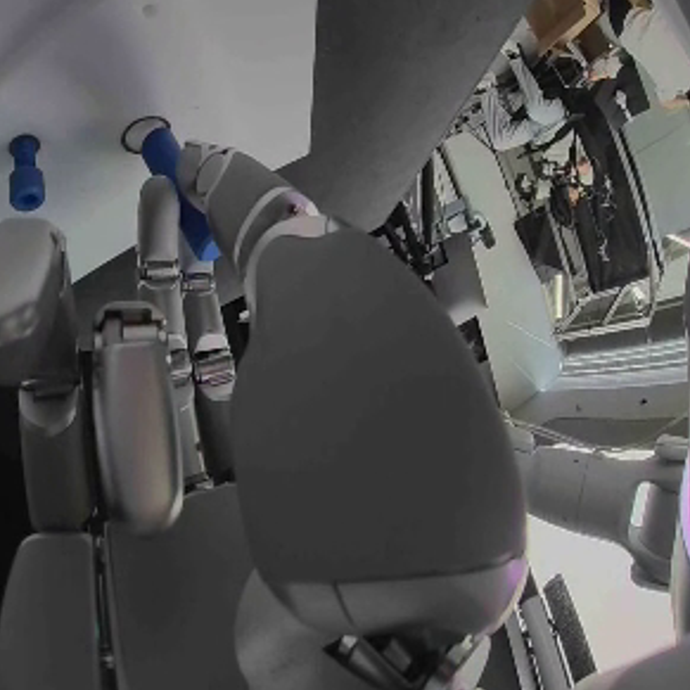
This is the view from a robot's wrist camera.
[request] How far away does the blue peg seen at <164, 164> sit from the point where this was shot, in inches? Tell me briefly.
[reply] Along the camera's viewing axis, the blue peg seen at <164, 164> is 4.0 inches out.
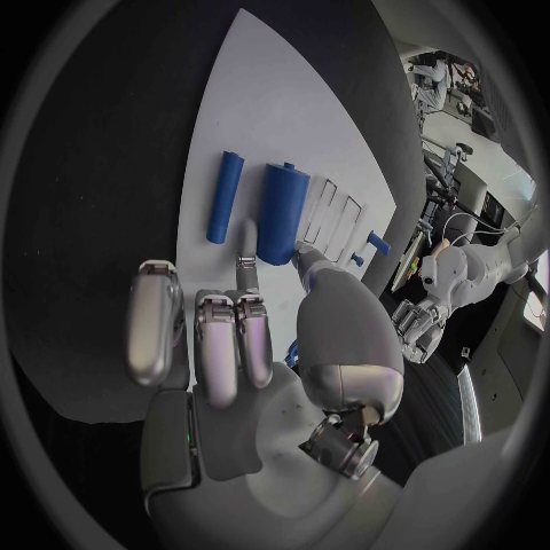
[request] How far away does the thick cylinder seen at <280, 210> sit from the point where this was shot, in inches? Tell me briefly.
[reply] Along the camera's viewing axis, the thick cylinder seen at <280, 210> is 4.2 inches out.
